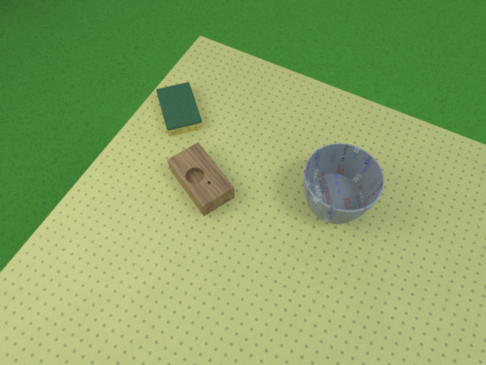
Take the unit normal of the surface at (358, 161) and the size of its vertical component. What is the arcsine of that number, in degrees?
9°
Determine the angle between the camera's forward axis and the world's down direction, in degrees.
30°
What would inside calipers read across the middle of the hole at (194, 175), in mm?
30 mm
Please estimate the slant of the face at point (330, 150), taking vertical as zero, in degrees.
6°
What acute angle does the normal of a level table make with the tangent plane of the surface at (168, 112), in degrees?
90°
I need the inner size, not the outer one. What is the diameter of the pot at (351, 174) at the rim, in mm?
115 mm
